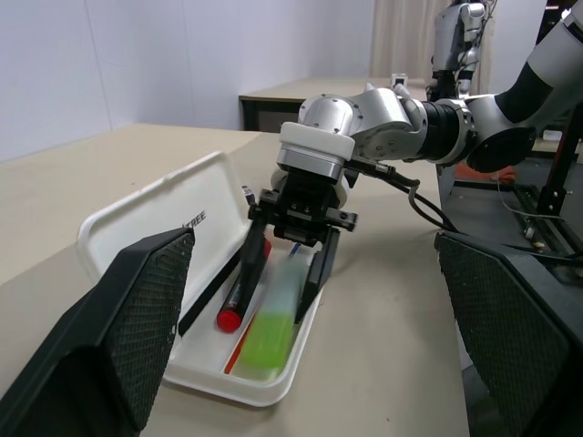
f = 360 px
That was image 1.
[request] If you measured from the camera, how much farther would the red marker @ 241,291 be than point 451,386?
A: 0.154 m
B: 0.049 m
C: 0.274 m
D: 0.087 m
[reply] B
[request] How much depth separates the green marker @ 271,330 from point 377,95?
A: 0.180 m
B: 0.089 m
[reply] B
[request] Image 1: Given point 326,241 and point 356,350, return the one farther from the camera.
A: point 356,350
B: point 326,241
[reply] B
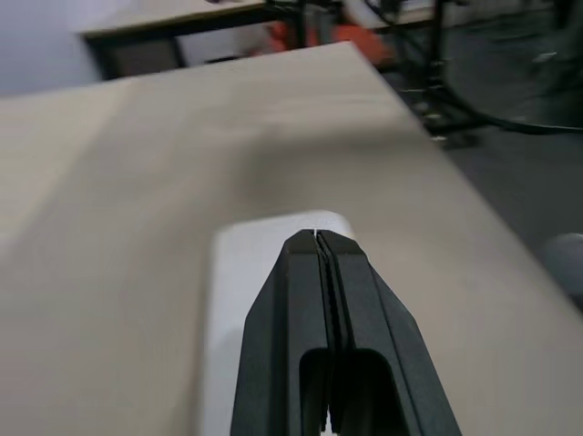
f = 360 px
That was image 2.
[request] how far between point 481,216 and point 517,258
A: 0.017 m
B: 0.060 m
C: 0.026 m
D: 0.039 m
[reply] D
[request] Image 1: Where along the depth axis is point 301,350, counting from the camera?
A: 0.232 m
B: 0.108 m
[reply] A
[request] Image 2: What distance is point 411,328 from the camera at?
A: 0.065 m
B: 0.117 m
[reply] A
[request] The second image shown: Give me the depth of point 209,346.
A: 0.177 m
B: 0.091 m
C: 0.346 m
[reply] A
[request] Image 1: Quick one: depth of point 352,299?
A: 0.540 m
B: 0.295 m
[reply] B
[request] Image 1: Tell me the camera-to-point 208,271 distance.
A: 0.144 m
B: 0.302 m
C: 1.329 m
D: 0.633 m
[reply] B
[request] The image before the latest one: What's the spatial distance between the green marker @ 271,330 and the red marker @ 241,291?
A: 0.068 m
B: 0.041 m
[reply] B
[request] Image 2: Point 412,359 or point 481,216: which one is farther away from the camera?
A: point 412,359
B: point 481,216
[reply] B
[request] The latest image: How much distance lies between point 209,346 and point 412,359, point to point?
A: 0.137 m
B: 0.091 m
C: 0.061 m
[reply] A
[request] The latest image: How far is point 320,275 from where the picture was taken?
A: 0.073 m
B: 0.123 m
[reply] A
